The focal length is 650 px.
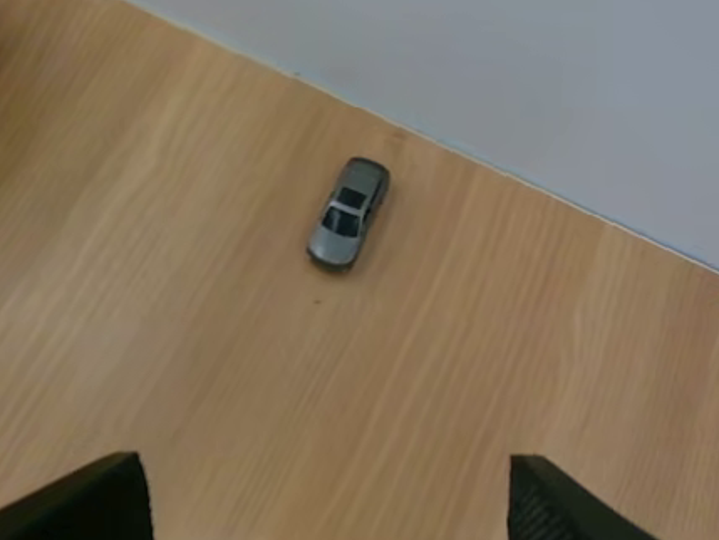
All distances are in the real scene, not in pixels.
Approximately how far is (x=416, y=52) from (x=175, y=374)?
7.95 inches

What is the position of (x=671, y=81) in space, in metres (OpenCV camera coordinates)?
(0.134, -0.081, 0.274)

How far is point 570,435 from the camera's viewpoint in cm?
33.1

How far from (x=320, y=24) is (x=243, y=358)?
0.18m

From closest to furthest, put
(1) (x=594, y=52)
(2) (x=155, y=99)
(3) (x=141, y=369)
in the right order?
(1) (x=594, y=52)
(3) (x=141, y=369)
(2) (x=155, y=99)

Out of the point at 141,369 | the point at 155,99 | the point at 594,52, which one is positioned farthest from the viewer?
the point at 155,99

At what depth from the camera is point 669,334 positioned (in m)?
0.36

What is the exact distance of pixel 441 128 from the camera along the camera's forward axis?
0.38 m

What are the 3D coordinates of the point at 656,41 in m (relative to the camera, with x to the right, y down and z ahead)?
(0.121, -0.093, 0.260)

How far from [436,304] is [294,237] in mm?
86

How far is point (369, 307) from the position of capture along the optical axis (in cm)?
34.8

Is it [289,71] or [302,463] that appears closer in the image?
[302,463]

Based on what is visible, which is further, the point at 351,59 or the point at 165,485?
the point at 351,59

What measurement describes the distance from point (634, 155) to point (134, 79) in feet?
0.92

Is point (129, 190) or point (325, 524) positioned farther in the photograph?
point (129, 190)

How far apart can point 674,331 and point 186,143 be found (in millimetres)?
295

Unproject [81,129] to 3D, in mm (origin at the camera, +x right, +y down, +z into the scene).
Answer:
(-153, -77, 372)

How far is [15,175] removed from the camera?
35.9 cm

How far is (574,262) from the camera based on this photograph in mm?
367

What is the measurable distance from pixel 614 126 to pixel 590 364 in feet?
0.41

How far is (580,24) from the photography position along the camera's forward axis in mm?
271

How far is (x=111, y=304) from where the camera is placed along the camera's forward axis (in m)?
0.34

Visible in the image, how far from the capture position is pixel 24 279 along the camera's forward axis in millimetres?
339
